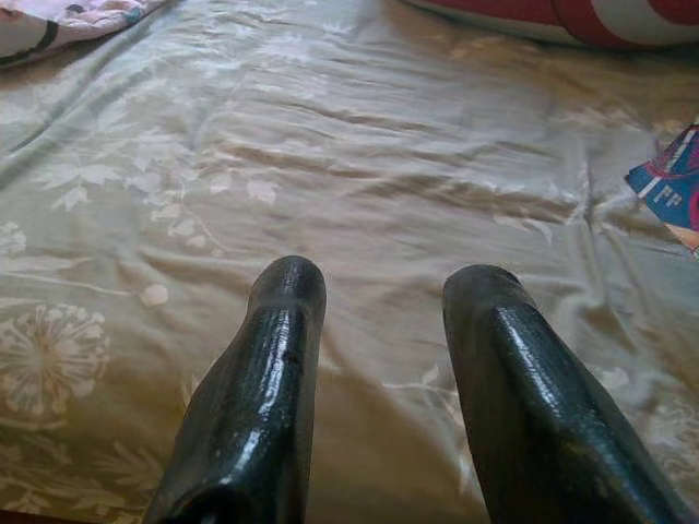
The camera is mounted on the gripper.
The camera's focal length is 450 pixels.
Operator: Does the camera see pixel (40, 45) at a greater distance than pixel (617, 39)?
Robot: Nope
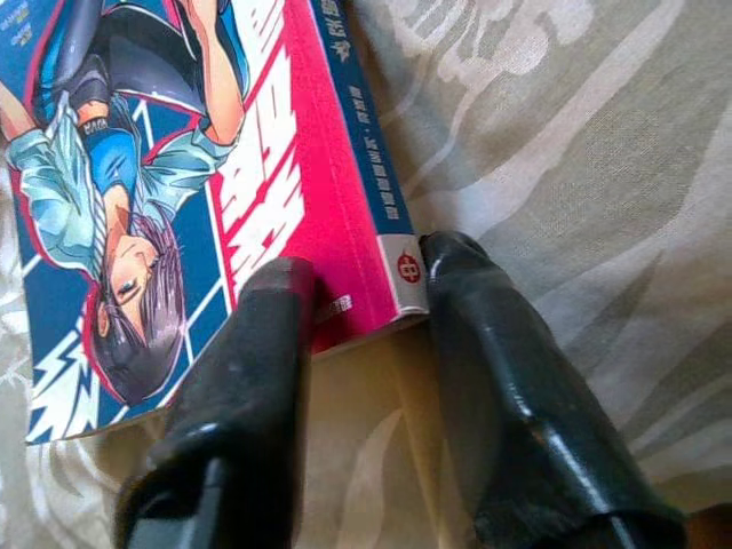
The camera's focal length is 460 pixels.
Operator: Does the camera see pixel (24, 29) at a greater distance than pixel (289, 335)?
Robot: Yep
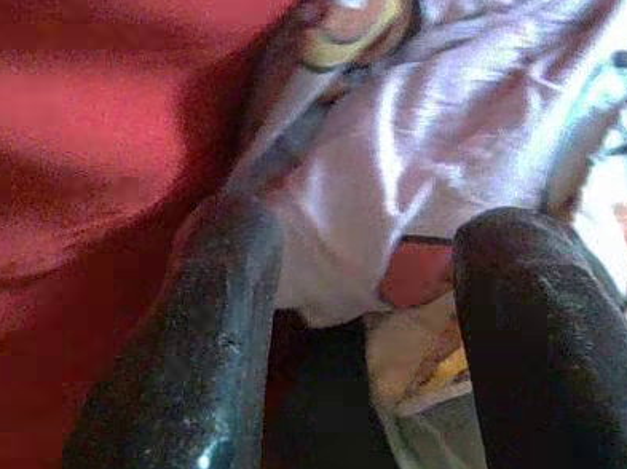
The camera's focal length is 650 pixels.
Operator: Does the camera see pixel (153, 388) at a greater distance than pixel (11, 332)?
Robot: Nope
